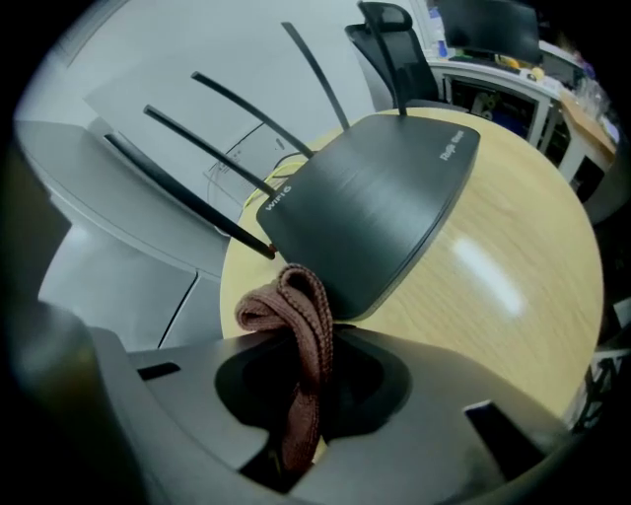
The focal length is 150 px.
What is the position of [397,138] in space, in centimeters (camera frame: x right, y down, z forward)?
(9.0, -12.3, 13.0)

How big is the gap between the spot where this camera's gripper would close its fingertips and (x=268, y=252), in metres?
0.084

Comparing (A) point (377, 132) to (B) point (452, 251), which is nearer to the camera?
(B) point (452, 251)

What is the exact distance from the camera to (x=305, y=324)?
0.276 ft

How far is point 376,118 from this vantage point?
0.552ft

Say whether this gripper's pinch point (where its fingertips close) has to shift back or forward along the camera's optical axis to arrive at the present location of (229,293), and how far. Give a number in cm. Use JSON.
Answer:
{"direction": "forward", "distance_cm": 9.5}

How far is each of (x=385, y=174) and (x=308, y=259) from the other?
99mm

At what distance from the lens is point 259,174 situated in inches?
20.71

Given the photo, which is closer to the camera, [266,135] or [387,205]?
[387,205]

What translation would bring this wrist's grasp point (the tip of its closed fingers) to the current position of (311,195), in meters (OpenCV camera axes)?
(0.001, -0.106, 0.035)

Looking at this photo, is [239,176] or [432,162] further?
[239,176]

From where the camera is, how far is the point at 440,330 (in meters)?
0.082

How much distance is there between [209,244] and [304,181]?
2.041ft

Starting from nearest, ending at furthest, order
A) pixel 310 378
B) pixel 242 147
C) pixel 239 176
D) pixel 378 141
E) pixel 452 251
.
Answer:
1. pixel 310 378
2. pixel 452 251
3. pixel 378 141
4. pixel 242 147
5. pixel 239 176

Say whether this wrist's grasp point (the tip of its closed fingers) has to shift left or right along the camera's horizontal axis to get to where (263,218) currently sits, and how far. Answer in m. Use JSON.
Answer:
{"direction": "left", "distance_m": 0.053}

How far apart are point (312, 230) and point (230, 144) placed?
1.785 ft

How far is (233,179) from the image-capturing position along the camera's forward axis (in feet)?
1.619

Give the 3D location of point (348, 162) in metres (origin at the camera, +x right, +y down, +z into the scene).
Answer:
(0.034, -0.092, 0.143)

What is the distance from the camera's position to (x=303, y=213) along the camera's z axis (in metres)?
0.135

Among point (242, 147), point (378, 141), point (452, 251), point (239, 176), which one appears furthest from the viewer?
point (239, 176)

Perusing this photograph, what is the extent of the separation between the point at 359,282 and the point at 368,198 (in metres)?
0.067

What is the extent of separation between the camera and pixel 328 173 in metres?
0.147

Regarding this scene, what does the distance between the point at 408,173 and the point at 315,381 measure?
17.3 cm

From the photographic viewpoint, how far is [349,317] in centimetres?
9.1

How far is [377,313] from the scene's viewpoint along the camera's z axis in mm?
109

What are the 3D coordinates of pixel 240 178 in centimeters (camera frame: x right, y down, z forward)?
(-29.6, -27.3, 50.3)
